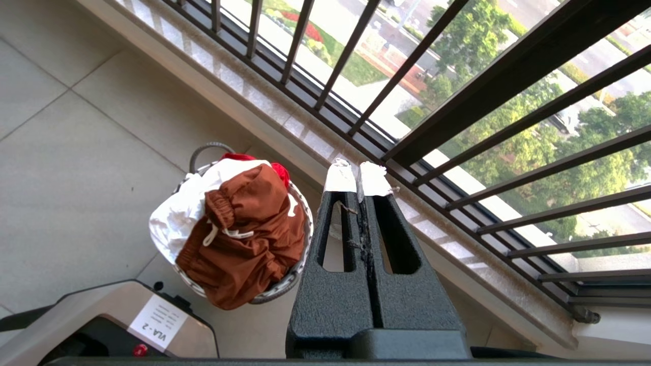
Input: Give the range difference of the spot at pixel column 71, row 350 relative to the spot at pixel column 566, row 48.
1: 240 millimetres 2: 448 millimetres
Output: 1
Input: Find the distance between the spot at pixel column 71, row 350 and the spot at pixel column 566, row 48.
1: 682 millimetres 2: 1205 millimetres
Output: 2
